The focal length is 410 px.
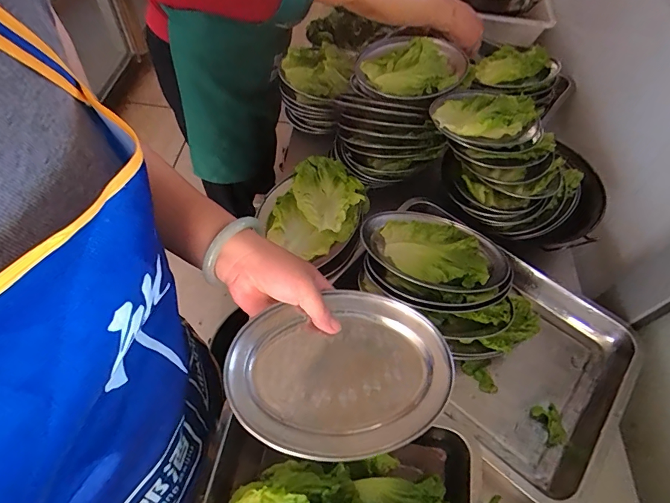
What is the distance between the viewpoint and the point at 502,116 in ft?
2.092

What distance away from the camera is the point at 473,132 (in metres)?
0.604

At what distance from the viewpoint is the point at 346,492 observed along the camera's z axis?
42.1 centimetres

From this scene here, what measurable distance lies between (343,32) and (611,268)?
2.348 ft

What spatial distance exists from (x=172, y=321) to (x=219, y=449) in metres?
0.191

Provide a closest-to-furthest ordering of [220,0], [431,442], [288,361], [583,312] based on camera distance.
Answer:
[288,361]
[431,442]
[583,312]
[220,0]

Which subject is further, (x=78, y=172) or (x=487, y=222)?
(x=487, y=222)

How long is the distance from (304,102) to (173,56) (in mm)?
302

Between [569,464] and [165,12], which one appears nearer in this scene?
[569,464]

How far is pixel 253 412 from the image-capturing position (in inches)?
13.82

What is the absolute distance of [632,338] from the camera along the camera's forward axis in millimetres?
564

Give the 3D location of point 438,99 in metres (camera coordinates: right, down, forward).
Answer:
(0.165, -0.242, 0.655)

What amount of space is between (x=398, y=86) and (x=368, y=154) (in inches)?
5.16

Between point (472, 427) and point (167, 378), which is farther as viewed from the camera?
point (472, 427)

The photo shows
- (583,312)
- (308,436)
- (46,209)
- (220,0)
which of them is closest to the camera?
(46,209)

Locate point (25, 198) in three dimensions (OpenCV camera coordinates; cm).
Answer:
(-14.4, -2.4, 19.0)

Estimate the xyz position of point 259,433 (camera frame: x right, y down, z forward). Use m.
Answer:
(-0.062, 0.151, 0.340)

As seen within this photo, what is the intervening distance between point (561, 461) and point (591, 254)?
34.4 centimetres

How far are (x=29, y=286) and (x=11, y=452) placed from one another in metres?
0.073

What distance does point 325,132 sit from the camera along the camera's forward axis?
2.519 feet

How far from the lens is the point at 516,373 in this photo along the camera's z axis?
562 mm

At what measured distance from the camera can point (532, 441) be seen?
0.512 metres

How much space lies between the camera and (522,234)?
2.032ft
